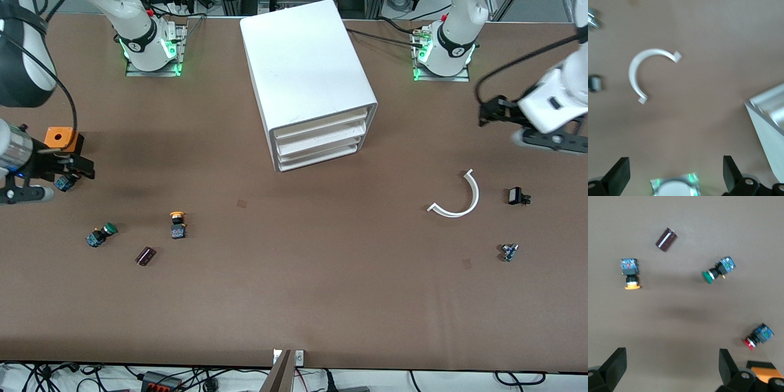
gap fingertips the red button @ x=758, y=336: 34.8 cm
